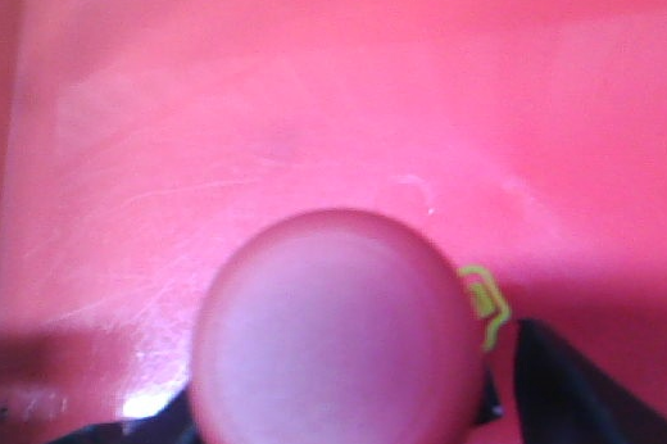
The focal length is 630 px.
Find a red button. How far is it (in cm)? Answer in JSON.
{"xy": [337, 365], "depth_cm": 7.4}
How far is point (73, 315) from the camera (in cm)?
16.7
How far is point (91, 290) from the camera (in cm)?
16.9
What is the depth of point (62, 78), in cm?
19.0
